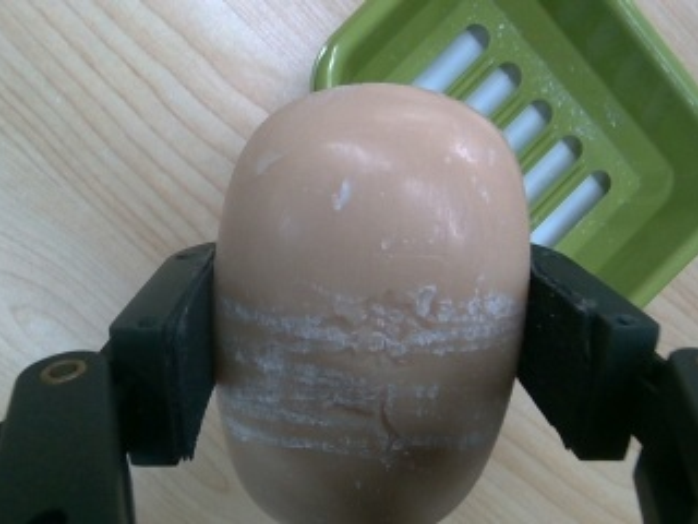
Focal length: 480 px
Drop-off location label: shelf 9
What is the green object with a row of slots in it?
A soap dish.
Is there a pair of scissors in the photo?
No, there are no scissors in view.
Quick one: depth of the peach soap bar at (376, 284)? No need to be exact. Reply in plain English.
Close to 7 cm.
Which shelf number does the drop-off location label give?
The label gives shelf 9.
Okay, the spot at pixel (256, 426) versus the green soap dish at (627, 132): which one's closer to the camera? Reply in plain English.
I'd say the spot at pixel (256, 426).
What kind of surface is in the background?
A light wood-grain surface.
